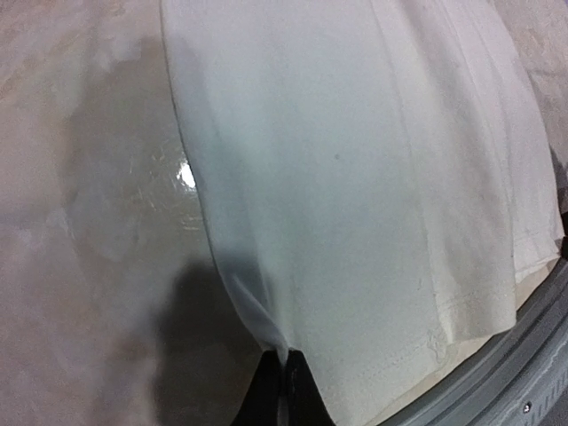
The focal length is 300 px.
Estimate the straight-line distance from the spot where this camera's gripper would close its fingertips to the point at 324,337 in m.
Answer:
0.02

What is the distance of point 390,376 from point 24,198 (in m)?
0.17

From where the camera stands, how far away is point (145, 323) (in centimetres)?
9.6

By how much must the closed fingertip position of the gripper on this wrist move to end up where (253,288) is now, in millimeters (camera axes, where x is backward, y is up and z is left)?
(-12, 24, 10)

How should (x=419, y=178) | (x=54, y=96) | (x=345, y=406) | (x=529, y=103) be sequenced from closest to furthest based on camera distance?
(x=345, y=406), (x=54, y=96), (x=419, y=178), (x=529, y=103)

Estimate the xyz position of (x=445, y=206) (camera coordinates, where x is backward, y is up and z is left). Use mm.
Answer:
(-131, 1, -79)

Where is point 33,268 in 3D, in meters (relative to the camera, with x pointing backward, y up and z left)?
(-0.087, -0.023, 0.095)

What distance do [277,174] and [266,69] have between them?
1.75 inches

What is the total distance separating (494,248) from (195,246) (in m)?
0.15

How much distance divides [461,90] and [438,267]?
0.329 ft

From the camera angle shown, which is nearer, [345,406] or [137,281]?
[345,406]

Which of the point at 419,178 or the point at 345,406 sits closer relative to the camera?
the point at 345,406

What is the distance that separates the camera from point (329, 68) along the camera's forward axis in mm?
123

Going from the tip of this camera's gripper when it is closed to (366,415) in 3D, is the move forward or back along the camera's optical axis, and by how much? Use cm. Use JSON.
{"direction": "forward", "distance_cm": 1.9}

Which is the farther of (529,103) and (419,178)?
(529,103)

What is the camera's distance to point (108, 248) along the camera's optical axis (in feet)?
0.32

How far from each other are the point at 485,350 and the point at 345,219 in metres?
0.12

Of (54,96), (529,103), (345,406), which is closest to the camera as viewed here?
(345,406)

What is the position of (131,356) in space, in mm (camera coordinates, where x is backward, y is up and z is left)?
(-93, -54, 55)

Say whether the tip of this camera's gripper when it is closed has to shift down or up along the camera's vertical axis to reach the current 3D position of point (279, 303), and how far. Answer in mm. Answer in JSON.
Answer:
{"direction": "up", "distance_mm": 18}

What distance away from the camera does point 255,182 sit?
10.9cm

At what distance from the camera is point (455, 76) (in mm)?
142

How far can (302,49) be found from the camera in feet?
0.40

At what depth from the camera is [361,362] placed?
4.44 inches

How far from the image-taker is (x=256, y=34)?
0.380 ft

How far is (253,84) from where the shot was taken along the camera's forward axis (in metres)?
0.11

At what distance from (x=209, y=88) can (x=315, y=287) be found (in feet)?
0.28
